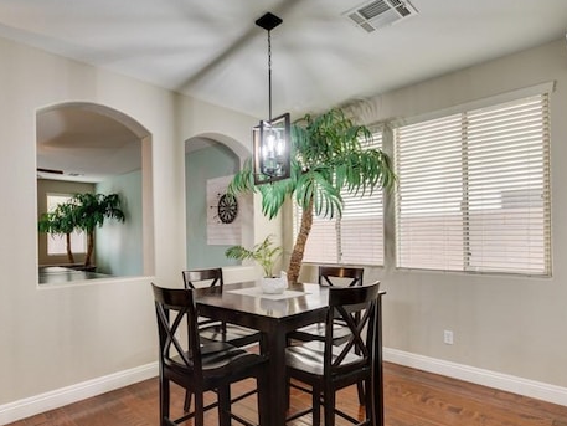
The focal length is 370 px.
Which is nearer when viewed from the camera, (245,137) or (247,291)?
(247,291)

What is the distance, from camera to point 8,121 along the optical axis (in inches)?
97.8

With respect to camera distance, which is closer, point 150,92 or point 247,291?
point 247,291

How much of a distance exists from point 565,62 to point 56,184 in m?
9.09

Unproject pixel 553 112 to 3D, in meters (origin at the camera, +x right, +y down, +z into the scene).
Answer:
(2.00, -0.74, 3.07)

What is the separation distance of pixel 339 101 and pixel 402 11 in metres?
1.57

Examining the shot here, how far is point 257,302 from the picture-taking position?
2.18 m

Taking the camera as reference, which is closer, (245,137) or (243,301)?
(243,301)

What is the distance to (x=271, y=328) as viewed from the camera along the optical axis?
1.77 metres

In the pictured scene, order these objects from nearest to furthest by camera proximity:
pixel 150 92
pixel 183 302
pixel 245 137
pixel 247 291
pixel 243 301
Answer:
pixel 183 302
pixel 243 301
pixel 247 291
pixel 150 92
pixel 245 137

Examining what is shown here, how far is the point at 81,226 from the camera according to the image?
7.43 meters

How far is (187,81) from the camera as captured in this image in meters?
3.44

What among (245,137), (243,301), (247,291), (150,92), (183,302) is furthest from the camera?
(245,137)

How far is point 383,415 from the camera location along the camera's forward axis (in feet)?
8.44

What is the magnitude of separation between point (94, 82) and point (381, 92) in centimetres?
272

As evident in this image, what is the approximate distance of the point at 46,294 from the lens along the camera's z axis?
261 centimetres

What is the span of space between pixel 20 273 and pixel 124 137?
3039mm

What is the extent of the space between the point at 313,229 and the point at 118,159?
397 centimetres

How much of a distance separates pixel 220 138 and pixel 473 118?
8.13 ft

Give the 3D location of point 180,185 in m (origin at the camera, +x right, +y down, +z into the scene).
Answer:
(-1.03, -0.27, 3.61)

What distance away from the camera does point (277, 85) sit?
365cm

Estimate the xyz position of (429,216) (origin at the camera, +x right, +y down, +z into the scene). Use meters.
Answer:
(1.34, 0.04, 3.63)

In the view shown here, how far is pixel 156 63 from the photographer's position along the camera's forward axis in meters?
3.06
